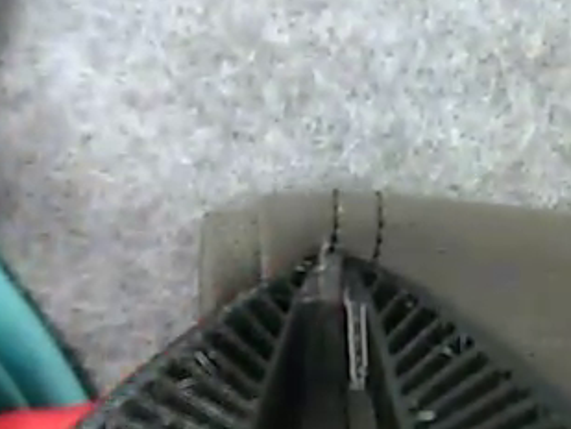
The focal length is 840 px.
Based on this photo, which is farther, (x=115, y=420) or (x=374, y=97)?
(x=374, y=97)

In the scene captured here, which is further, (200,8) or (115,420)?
(200,8)

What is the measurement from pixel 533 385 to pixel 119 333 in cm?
6.2

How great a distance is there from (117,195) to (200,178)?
0.012m

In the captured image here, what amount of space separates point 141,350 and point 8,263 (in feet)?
0.074

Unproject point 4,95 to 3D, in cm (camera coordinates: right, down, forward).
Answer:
(-3.9, -1.7, 12.3)

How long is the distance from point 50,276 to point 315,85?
0.152ft

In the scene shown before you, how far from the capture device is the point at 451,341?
0.326 ft

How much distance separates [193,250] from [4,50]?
38 millimetres

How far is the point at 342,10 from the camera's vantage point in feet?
0.390

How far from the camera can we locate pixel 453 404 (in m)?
0.092

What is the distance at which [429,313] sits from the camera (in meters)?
0.105

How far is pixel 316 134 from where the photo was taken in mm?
122

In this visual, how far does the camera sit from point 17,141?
0.124m

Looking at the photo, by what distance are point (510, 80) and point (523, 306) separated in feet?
0.107

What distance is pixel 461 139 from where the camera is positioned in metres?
0.121

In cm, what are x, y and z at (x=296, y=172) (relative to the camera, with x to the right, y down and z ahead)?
(0.2, -0.6, 12.3)

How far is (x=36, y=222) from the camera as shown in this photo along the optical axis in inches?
4.94

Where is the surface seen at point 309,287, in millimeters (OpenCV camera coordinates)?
(3, 10, 114)

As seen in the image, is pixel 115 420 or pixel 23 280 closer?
pixel 115 420

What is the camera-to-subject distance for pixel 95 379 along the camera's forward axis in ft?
0.421
